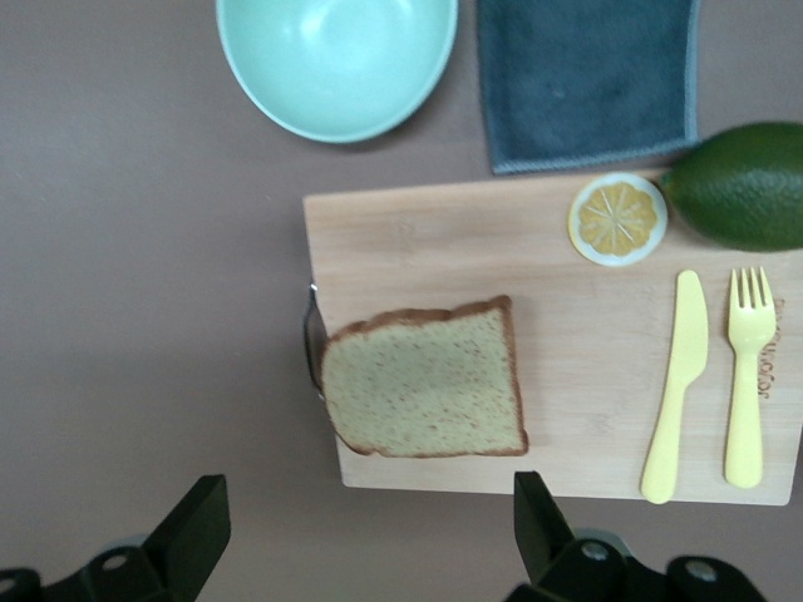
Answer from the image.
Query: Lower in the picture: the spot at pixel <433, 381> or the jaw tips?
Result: The jaw tips.
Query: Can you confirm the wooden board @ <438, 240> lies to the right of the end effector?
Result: Yes.
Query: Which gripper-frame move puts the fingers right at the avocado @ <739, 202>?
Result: Right: 7.0 inches, then up: 3.9 inches, then forward: 3.3 inches.
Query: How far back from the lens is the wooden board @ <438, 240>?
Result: 13.0 inches.
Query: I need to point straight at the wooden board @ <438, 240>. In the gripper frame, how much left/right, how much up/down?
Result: Right: 1.4 inches, then up: 3.2 inches.
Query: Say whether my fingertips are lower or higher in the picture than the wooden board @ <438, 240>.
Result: Lower.
